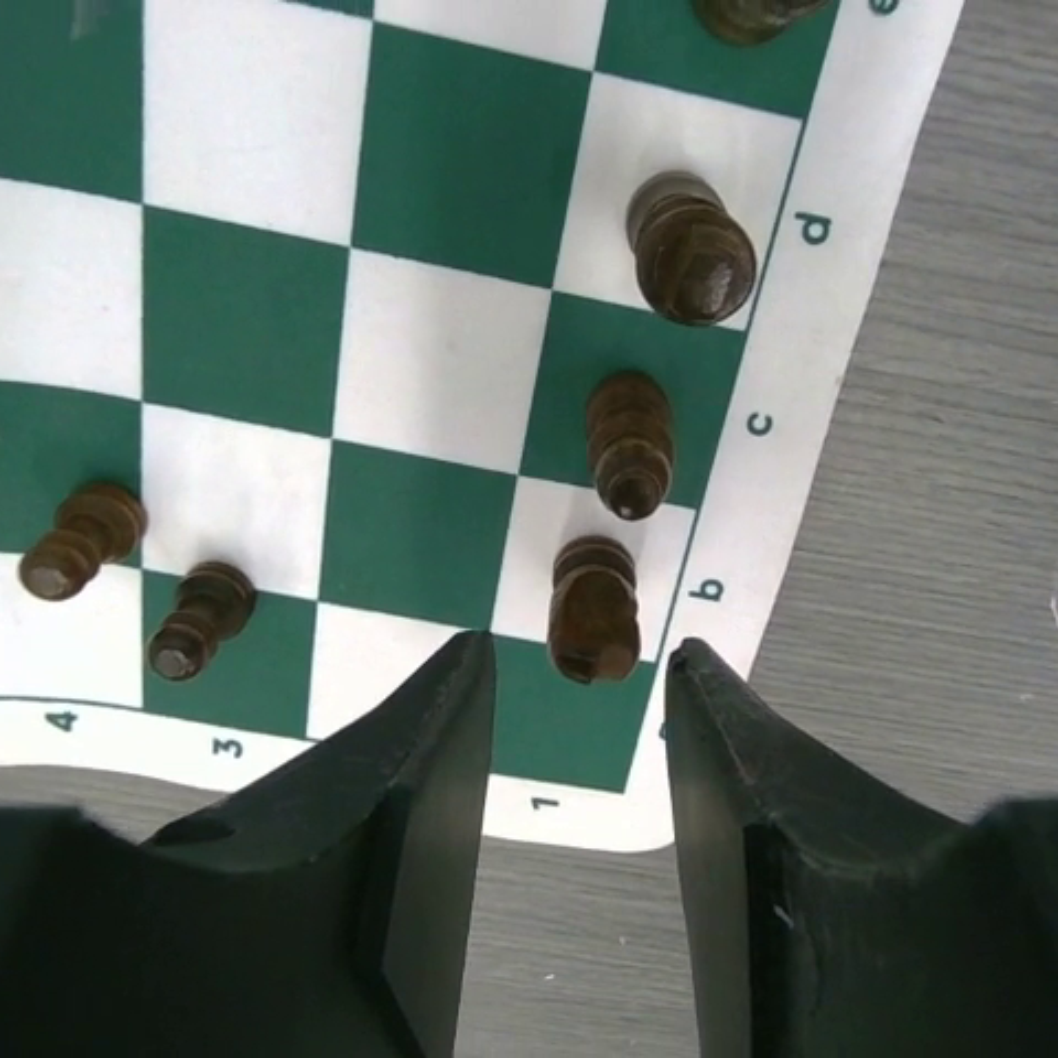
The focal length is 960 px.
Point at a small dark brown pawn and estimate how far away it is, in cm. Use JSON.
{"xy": [697, 265], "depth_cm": 12.2}
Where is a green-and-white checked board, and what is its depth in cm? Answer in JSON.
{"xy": [197, 241], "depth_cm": 17.0}
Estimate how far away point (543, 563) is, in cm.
19.9
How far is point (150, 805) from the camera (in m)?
0.228
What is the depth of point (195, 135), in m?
0.163
